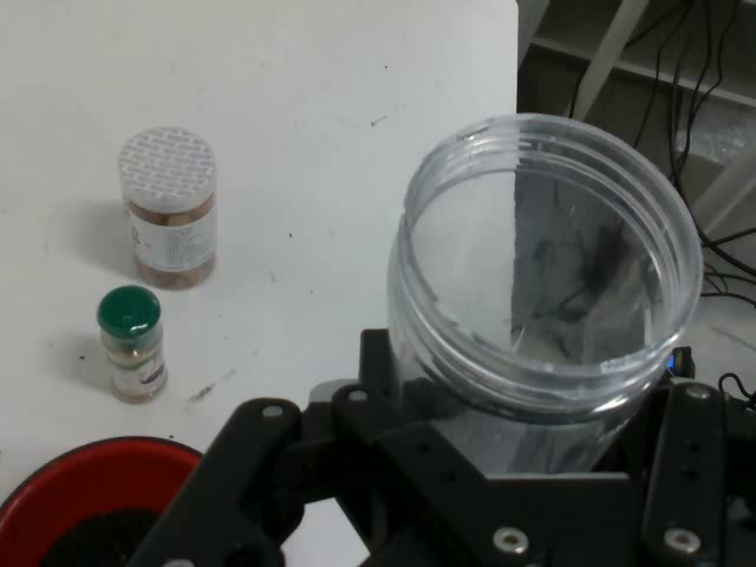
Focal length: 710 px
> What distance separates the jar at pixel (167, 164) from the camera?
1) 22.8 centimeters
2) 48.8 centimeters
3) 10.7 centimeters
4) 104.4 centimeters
2
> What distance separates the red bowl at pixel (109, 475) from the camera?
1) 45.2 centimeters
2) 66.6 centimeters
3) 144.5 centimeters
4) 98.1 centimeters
1
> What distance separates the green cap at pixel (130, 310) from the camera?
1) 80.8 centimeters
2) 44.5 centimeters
2
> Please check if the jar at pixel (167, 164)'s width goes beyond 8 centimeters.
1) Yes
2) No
2
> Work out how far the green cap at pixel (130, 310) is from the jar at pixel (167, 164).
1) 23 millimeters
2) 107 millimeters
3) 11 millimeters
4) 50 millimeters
2
